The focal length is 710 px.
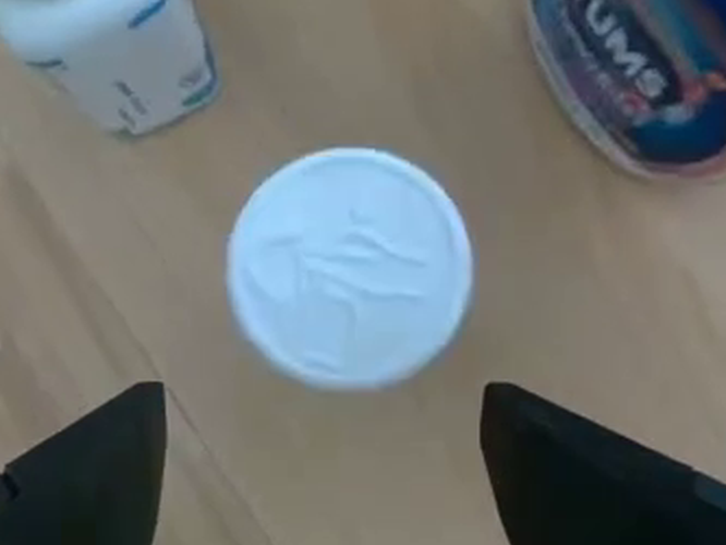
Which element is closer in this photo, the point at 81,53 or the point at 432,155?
the point at 81,53

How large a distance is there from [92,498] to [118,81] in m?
0.112

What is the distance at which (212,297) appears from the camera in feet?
0.614

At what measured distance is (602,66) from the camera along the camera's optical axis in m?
0.160

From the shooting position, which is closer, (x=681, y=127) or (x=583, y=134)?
(x=681, y=127)

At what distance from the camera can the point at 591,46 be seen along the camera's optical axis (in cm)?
16.0

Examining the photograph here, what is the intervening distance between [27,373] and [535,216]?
0.562ft

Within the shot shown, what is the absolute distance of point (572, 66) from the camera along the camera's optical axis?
172 mm

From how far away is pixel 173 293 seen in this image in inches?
7.38

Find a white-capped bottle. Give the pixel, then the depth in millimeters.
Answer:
[349, 267], 110 millimeters

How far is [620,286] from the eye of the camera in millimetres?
187

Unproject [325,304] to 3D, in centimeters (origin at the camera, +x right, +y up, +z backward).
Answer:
(-0.6, -0.5, -11.0)

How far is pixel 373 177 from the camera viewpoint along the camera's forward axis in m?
0.112

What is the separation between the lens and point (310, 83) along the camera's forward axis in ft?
0.635

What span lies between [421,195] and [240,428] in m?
0.098

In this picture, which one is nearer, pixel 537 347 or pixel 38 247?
pixel 537 347

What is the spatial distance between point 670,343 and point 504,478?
3.96 inches

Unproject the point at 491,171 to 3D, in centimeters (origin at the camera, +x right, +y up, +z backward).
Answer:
(3.2, 2.6, -19.1)
